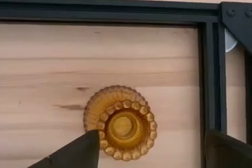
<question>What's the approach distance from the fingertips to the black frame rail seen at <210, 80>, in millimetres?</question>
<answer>116 millimetres</answer>
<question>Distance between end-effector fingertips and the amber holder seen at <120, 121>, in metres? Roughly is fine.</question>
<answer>0.04 metres</answer>
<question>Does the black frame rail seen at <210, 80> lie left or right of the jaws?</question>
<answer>right</answer>
